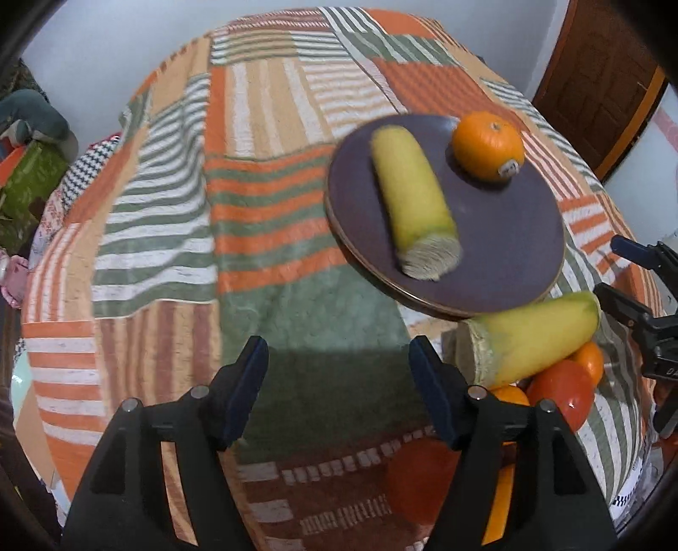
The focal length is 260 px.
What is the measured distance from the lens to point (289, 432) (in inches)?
4.42

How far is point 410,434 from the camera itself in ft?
0.363

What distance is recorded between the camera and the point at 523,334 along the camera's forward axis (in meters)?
0.093

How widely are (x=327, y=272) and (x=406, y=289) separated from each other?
1.91 inches

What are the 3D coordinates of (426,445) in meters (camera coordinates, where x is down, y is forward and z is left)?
(0.072, 0.088, -0.036)

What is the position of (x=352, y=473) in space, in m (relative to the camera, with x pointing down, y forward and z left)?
(0.100, 0.102, -0.006)

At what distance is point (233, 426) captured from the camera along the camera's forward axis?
2.72 inches

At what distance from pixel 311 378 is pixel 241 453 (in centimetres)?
5.7

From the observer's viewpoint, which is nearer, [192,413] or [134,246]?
[192,413]

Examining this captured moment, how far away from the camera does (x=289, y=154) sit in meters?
0.200

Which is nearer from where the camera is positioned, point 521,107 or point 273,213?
point 273,213

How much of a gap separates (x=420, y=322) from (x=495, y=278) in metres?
0.060

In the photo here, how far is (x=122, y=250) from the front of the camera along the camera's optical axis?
0.150 metres

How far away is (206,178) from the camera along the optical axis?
0.167 meters

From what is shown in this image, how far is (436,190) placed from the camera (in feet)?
0.471

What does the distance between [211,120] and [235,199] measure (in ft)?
0.363

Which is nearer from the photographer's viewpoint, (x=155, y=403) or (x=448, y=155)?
(x=155, y=403)
